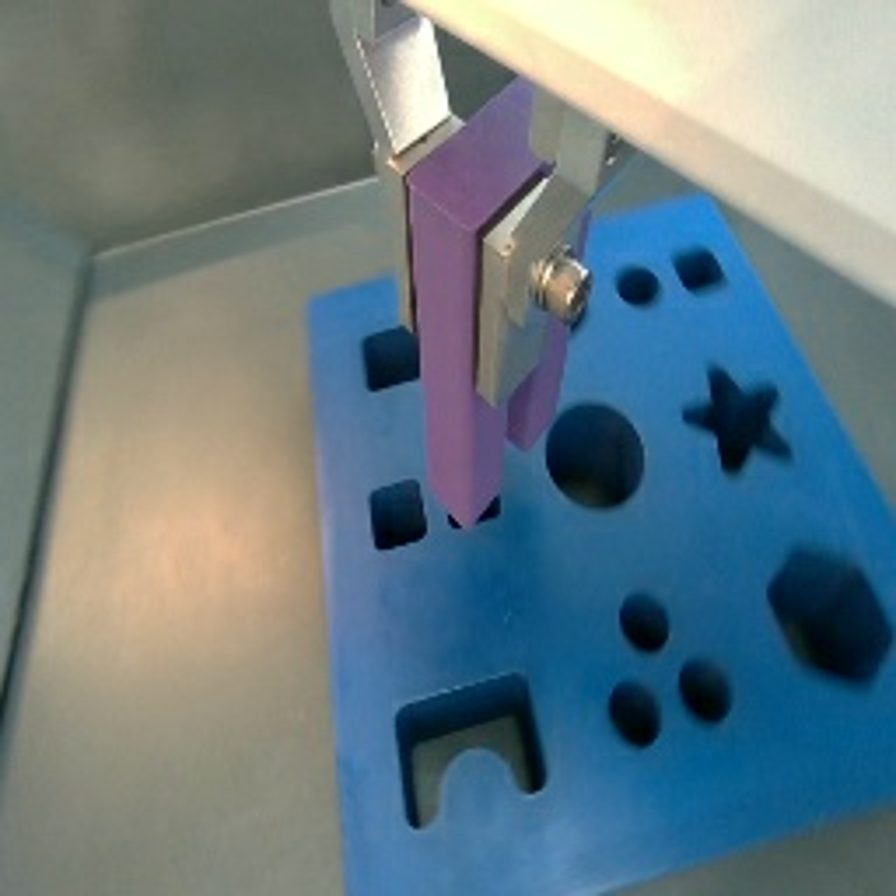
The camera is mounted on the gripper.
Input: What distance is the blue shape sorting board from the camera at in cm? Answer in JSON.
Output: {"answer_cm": 20.2}
